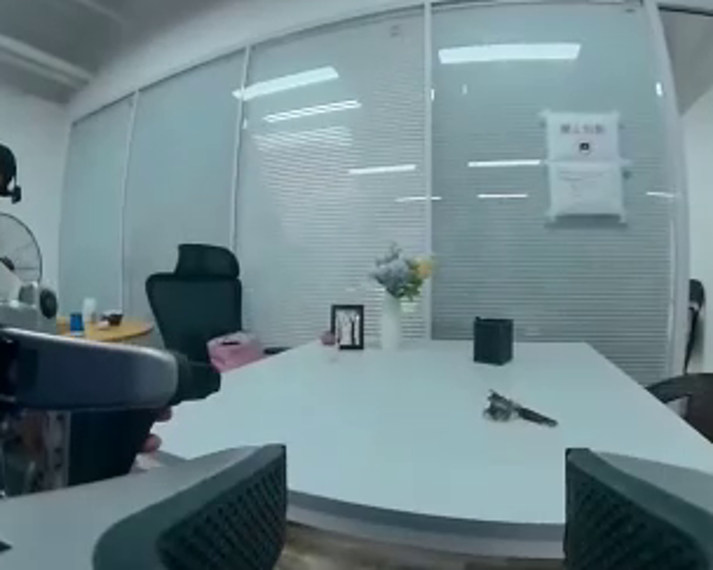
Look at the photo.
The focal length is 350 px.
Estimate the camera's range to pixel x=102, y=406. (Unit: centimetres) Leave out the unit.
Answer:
19.6
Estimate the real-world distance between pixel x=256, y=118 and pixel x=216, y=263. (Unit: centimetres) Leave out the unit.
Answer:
84.2
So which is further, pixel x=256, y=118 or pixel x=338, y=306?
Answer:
pixel x=256, y=118
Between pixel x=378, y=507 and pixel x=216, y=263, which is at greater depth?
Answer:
pixel x=216, y=263
